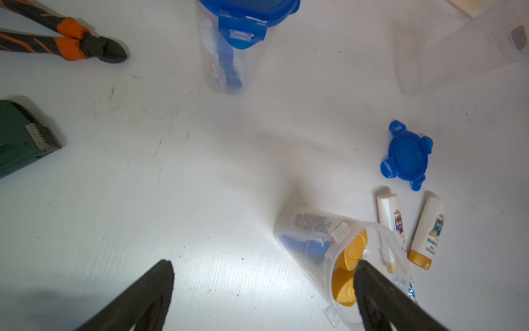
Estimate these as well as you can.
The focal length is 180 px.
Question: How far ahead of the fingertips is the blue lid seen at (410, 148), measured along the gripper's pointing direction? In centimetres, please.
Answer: approximately 25.4 centimetres

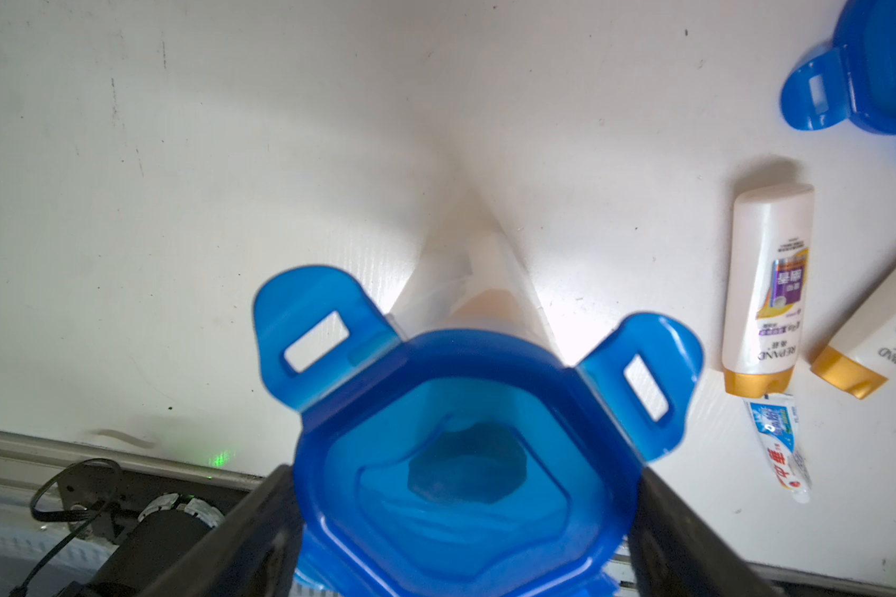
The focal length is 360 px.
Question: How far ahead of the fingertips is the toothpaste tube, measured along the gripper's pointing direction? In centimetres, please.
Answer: approximately 11.4 centimetres

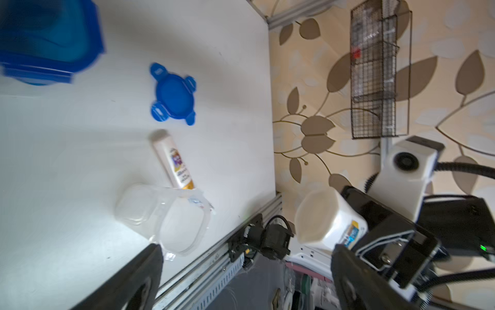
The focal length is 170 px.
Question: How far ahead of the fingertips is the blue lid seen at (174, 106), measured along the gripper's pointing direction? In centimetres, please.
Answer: approximately 29.7 centimetres

